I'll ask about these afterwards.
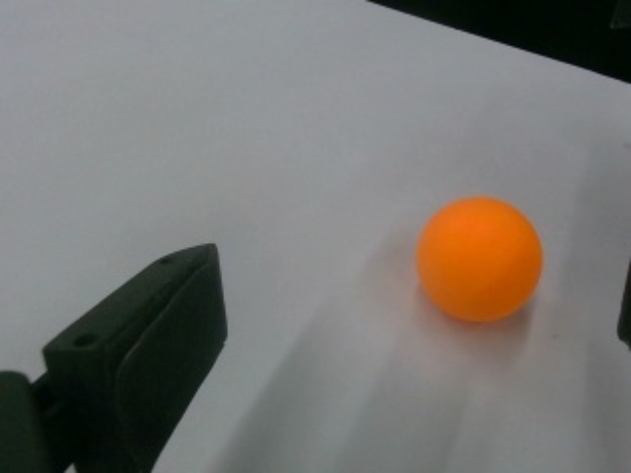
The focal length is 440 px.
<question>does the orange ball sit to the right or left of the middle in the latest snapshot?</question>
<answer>Right.</answer>
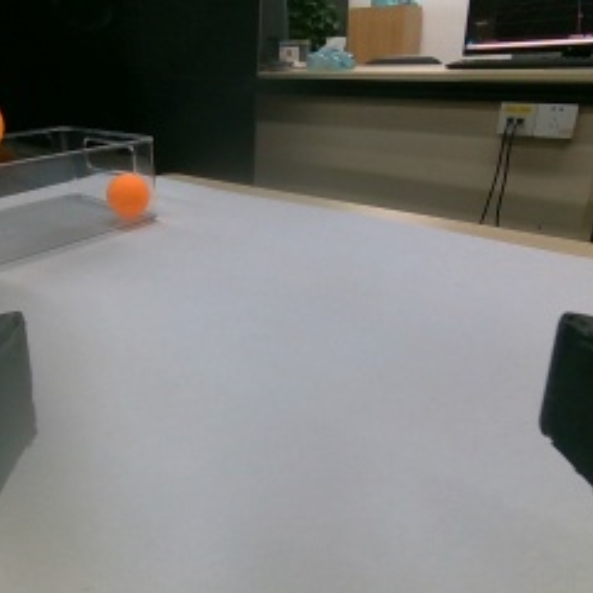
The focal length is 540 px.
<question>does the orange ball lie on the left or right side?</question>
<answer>Left.</answer>
